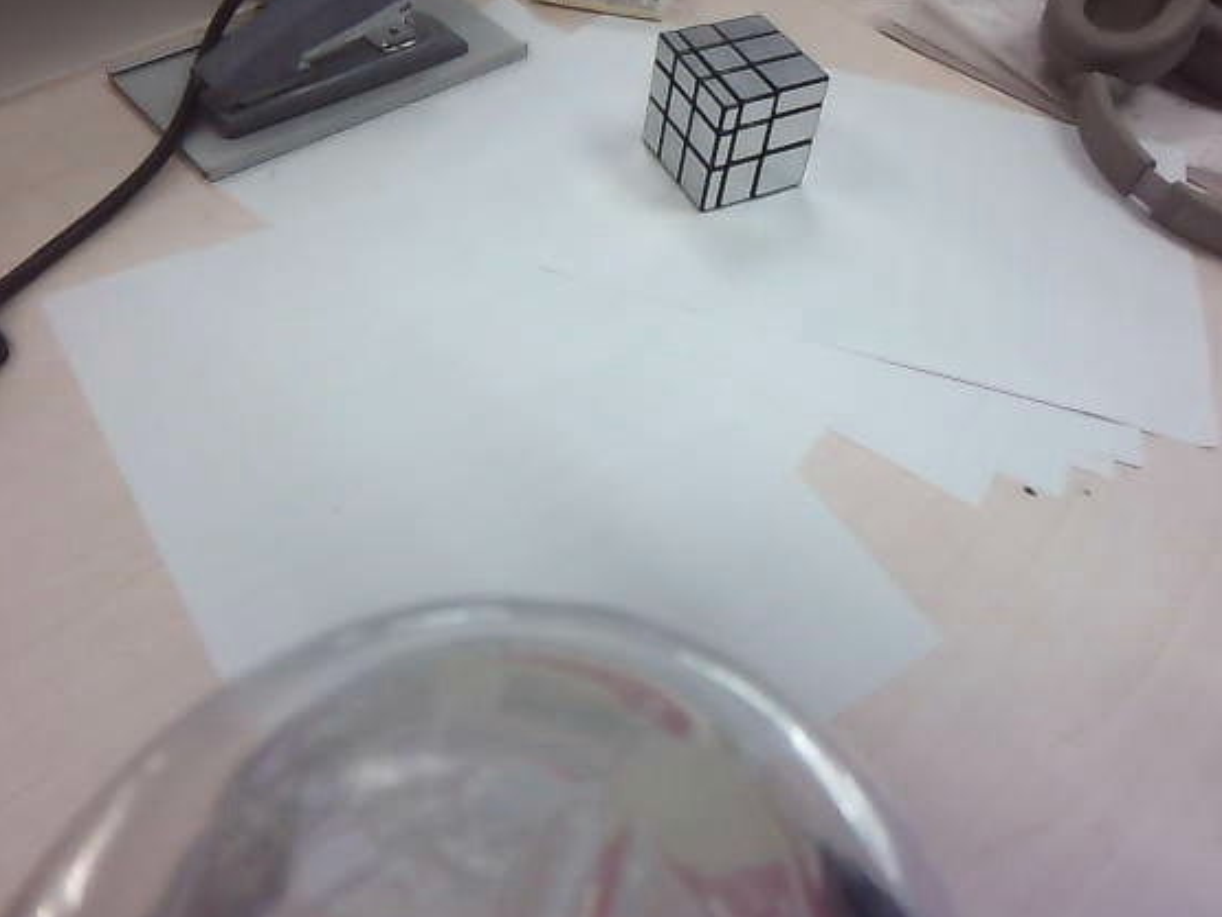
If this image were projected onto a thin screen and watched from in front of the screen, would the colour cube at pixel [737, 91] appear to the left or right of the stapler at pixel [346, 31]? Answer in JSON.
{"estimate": "right"}
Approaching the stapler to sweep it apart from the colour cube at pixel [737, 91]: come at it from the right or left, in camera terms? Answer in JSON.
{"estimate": "right"}
